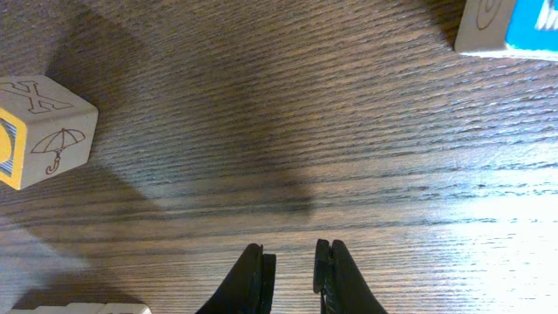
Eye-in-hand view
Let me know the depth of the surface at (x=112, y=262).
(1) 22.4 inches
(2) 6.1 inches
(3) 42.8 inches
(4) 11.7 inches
(2) 6.1 inches
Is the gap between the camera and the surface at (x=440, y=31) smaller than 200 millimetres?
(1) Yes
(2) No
(1) Yes
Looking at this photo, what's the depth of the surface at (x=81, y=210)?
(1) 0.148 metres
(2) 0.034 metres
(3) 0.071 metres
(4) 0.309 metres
(1) 0.148 metres
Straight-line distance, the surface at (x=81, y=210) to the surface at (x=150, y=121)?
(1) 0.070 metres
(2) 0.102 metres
(1) 0.070 metres
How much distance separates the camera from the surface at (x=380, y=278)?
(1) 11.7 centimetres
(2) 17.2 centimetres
(1) 11.7 centimetres
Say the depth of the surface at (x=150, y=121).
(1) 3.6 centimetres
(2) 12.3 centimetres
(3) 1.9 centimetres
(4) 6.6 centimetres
(2) 12.3 centimetres
